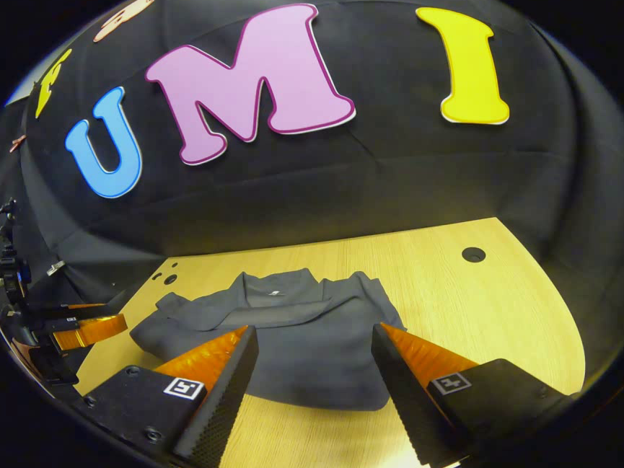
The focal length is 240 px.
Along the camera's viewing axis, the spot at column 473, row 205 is 45.5cm out.
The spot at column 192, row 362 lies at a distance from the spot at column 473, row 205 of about 59.9cm.
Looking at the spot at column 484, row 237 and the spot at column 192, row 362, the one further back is the spot at column 484, row 237.
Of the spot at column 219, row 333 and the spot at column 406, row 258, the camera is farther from the spot at column 406, row 258.
